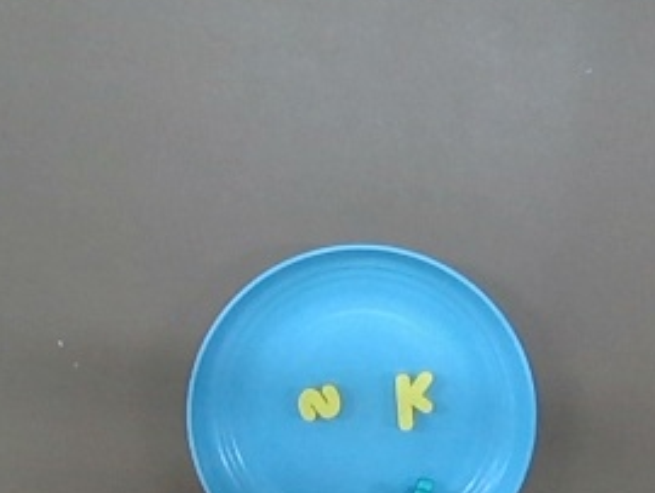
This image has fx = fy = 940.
Let me know the depth of the surface at <37, 64>.
Roughly 55.5cm
The surface at <515, 414> is how far from the camera?
Roughly 53.2cm
Next, the distance between the surface at <491, 367> and the surface at <515, 414>.
Roughly 3.0cm
Depth of the surface at <377, 144> from the viewer?
Roughly 54.6cm
Checking: how far is the surface at <15, 212> from the surface at <37, 64>?
Roughly 8.7cm
